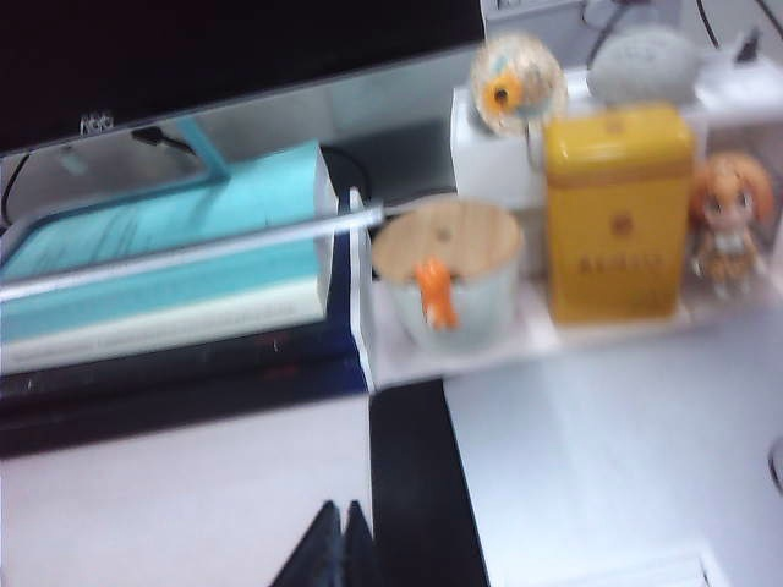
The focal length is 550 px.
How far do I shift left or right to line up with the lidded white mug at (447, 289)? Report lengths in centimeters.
Right 3.3cm.

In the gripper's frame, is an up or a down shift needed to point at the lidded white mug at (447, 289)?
Down.

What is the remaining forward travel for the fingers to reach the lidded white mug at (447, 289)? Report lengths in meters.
Approx. 0.224m.

